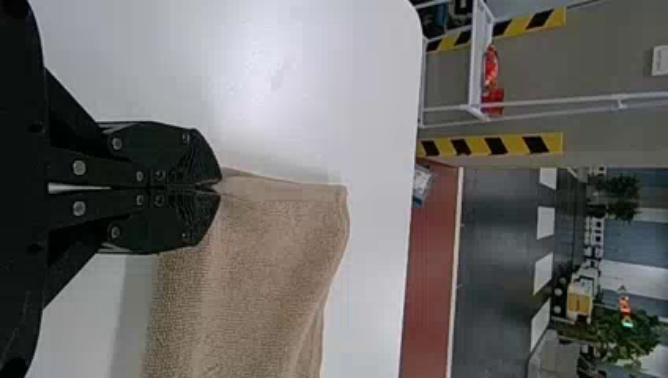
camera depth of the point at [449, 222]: 106.4 inches
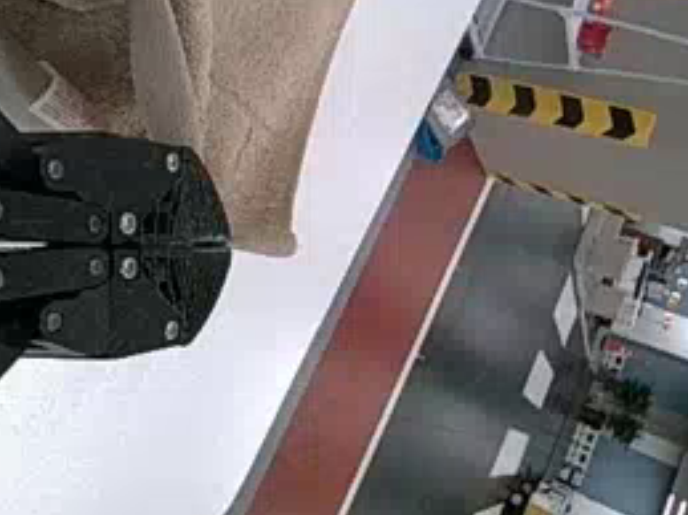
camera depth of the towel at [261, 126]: 11.9 inches
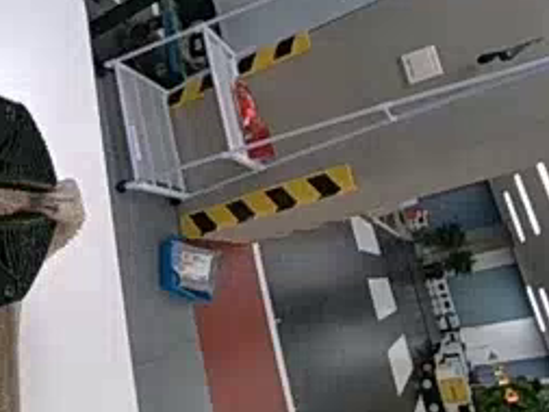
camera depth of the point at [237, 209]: 80.4 inches
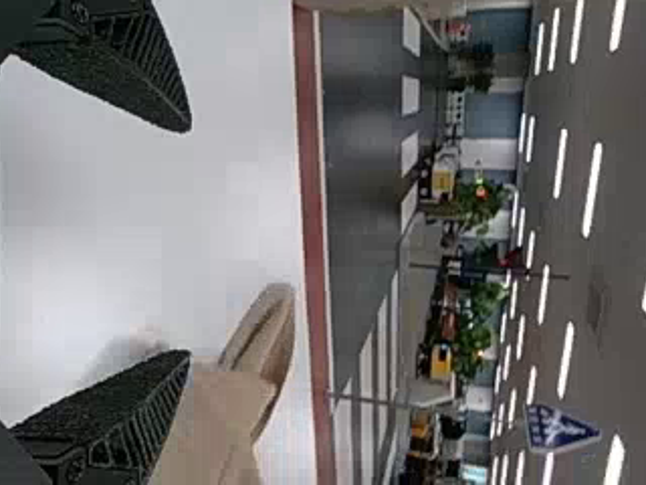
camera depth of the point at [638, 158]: 163.3 inches
